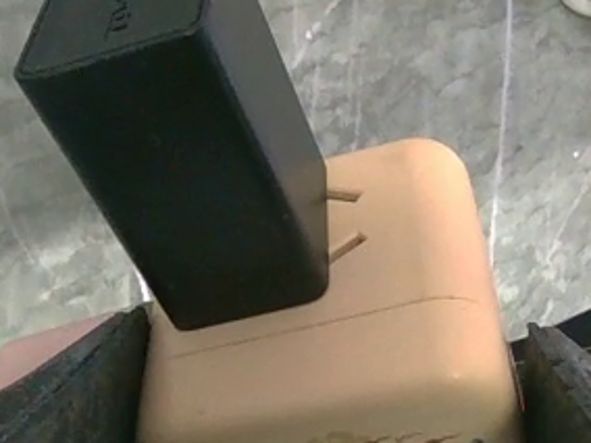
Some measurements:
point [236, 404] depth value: 128 millimeters
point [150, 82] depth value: 117 millimeters
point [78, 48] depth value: 117 millimeters
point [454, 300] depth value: 132 millimeters
